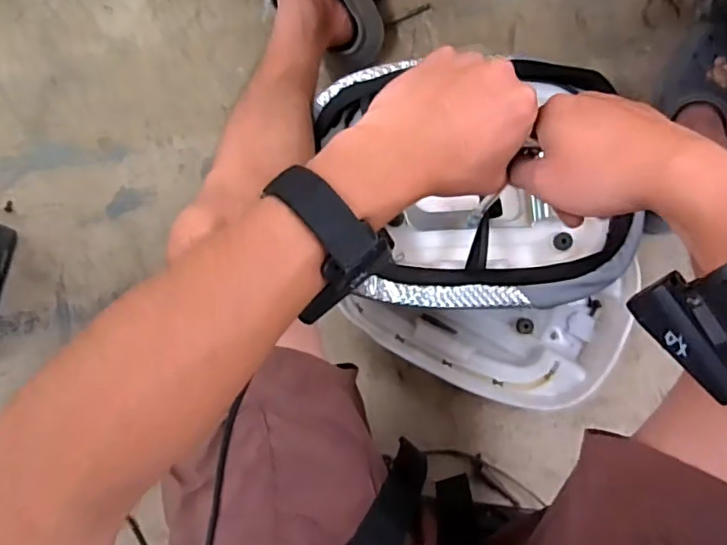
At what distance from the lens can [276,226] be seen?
27.8 centimetres

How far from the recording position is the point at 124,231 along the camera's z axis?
0.78 metres

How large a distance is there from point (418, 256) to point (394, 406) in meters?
0.22

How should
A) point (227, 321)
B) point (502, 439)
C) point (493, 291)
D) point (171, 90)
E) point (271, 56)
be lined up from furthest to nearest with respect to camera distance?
point (171, 90), point (502, 439), point (271, 56), point (493, 291), point (227, 321)

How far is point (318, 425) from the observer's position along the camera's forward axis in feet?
1.51

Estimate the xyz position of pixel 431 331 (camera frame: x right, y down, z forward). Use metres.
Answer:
(0.085, 0.072, 0.706)

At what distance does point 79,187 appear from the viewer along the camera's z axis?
31.20 inches

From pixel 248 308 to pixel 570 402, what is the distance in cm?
51.5

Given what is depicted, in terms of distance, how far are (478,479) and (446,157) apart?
0.52m

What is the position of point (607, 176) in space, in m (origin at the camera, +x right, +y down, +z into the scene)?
(0.128, -0.051, 0.288)

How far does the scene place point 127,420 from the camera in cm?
23.4

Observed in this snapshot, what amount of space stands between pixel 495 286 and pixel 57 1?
0.75 metres

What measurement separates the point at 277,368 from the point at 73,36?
64.9 cm

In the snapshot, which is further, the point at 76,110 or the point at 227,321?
the point at 76,110

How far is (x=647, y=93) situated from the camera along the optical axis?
2.322 feet

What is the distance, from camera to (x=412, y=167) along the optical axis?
0.994ft

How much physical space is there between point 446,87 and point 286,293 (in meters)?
0.15

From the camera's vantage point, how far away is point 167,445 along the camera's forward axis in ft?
0.83

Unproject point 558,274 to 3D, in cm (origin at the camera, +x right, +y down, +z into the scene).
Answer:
(20.1, 0.1, 57.5)

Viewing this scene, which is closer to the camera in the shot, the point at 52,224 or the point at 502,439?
the point at 502,439

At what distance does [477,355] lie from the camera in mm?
697

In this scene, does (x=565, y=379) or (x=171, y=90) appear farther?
(x=171, y=90)

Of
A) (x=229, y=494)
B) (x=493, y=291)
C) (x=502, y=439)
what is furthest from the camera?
(x=502, y=439)
